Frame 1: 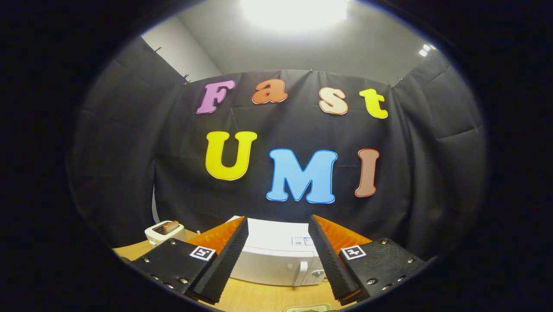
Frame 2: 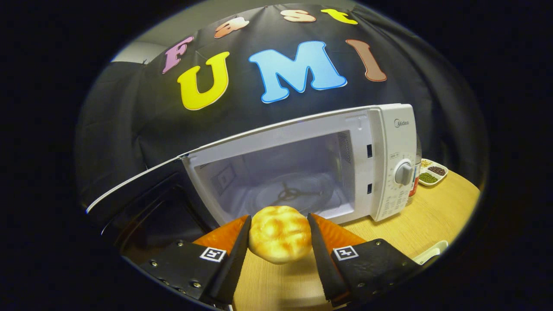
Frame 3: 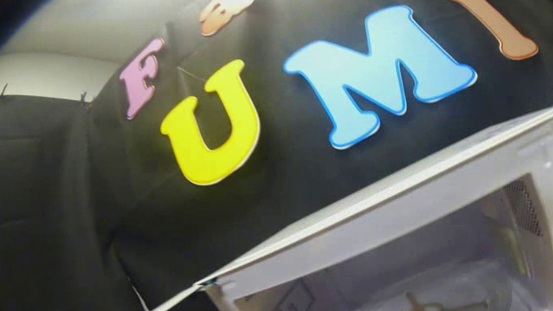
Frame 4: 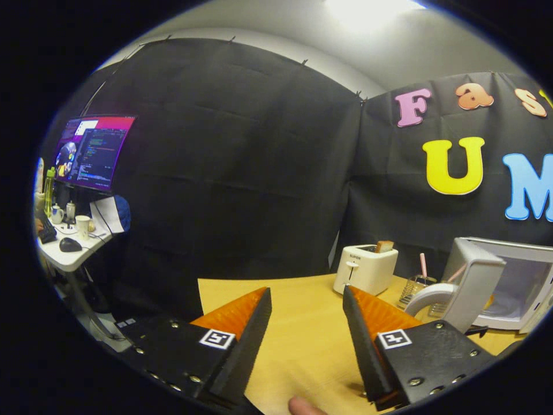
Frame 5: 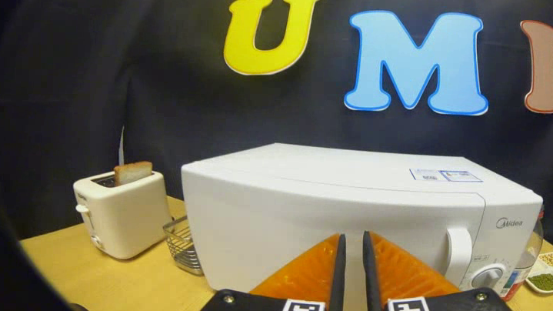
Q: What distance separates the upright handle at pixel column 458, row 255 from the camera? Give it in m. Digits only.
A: 0.148
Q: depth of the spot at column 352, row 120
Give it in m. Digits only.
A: 0.543
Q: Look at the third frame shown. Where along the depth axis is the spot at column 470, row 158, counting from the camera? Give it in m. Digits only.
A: 0.120
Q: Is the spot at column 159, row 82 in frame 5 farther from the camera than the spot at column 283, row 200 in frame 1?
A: Yes
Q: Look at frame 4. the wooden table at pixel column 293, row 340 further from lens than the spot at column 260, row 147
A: No
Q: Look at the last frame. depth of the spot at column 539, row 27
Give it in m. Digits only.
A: 0.284
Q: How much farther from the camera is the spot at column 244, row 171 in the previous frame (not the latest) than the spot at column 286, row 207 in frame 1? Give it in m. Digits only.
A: 0.153
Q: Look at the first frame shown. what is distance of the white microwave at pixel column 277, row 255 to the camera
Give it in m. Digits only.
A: 0.309
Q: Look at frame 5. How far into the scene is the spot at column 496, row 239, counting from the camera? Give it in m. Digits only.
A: 0.156
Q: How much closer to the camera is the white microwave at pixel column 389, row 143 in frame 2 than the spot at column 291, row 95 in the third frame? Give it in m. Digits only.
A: 0.407
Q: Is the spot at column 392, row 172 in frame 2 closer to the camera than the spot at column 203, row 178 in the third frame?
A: Yes
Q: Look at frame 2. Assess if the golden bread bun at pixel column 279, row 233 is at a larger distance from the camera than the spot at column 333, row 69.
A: No
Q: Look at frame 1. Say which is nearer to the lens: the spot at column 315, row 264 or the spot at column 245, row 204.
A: spot at column 315, row 264
